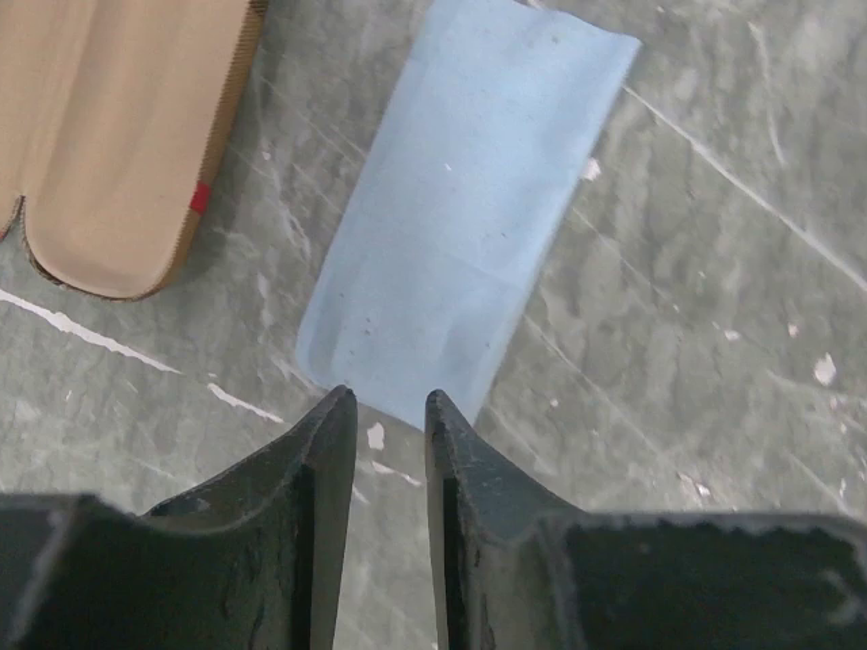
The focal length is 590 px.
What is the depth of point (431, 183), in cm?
19.6
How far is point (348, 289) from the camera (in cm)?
20.0
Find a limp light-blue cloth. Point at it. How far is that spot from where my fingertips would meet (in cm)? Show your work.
Where the fingertips would meet: pixel (388, 397), depth ≈ 14.9 cm
Limp light-blue cloth: pixel (512, 77), depth ≈ 19.2 cm
Forward = object depth − fingertip depth = 19.2 − 14.9 = 4.3 cm
Right of the fingertips ≈ 3.9 cm
Down from the fingertips ≈ -10.0 cm
Distance = √(forward² + right² + down²) = √(4.3² + 3.9² + (-10.0)²) = 11.6 cm
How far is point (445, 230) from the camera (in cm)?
19.5
